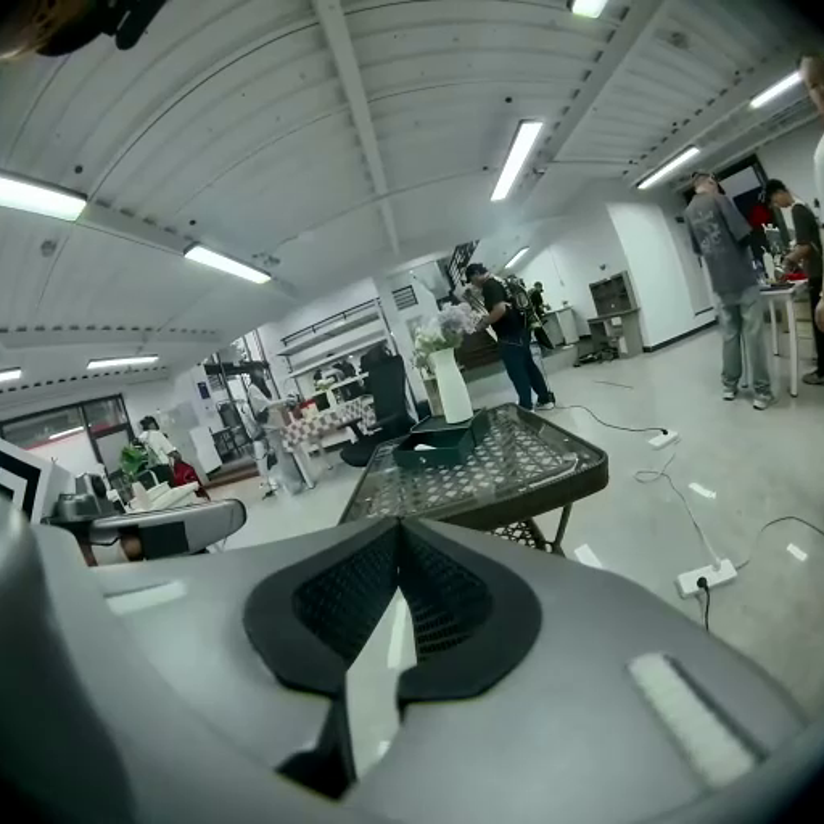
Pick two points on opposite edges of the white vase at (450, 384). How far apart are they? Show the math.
Physical size ≈ 23.1 cm
Opposite edges: (440, 349), (461, 421)
Size in pixels = √((461 - 440)² + (421 - 349)²) = 75 px
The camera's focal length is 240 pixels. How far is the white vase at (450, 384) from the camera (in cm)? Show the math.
Distance from the camera = focal length × physical size / size in pixels = 240 × 23.1 / 75 = 73.9 cm
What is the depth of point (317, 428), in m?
2.367
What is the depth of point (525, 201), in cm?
266.3
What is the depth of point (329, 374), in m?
3.674
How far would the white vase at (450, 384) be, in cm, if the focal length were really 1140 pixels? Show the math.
Distance from the camera = focal length × physical size / size in pixels = 1140 × 23.1 / 75 = 351.1 cm
